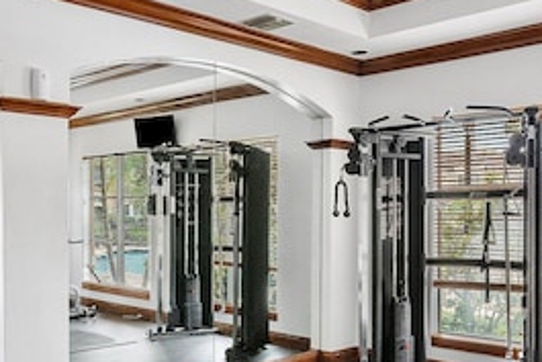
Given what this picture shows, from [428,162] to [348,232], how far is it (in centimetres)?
96

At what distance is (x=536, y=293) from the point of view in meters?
4.61

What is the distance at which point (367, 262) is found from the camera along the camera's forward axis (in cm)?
531

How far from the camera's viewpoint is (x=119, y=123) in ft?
19.2

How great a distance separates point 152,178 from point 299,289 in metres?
1.77

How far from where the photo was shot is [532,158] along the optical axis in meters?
4.65

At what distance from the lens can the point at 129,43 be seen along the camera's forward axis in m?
4.30

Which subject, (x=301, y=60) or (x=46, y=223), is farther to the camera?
(x=301, y=60)

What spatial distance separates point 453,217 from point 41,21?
3758 mm

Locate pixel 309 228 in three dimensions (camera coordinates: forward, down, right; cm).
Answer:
(619, 46, 34)

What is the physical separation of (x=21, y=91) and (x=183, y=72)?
6.95ft

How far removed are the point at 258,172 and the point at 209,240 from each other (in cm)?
80

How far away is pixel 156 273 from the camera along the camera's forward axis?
575 cm

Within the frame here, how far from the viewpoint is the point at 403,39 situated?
5.39 meters

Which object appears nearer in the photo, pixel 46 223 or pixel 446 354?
pixel 46 223

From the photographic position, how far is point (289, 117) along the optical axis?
6374 millimetres

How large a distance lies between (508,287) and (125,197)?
3126mm

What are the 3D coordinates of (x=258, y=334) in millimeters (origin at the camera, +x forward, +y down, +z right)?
(5985, 1438, -130)

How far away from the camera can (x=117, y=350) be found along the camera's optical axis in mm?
5444

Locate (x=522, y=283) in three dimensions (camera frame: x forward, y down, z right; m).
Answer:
(4.98, 0.77, 1.84)
